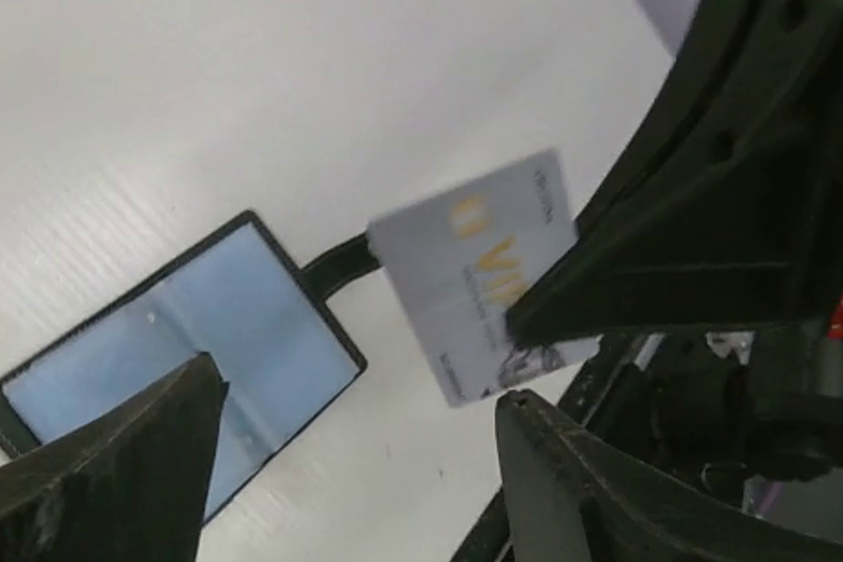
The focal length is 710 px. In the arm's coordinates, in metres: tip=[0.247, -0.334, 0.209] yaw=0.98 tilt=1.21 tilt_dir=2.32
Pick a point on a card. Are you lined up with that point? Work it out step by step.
Card: at (461, 252)
Spot straight below the gripper: (134, 462)
Offset right in the picture ≈ 0.044 m
Offset up in the picture ≈ 0.049 m
Picture right, in the arm's axes = (cos(yaw), sin(yaw)) = (cos(0.98), sin(0.98)) = (0.557, 0.830)
Picture up, in the arm's axes = (-sin(yaw), cos(yaw)) = (-0.830, 0.557)
Move = offset right × picture right + offset up × picture up = 0.044 × (0.557, 0.830) + 0.049 × (-0.830, 0.557) = (-0.016, 0.064) m
Goal = tip + move = (0.247, -0.334) + (-0.016, 0.064) = (0.231, -0.270) m
Distance to move = √((-0.016)² + 0.064²) = 0.066 m
Lined up (within 0.02 m)? 0.066 ≥ 0.02, so no
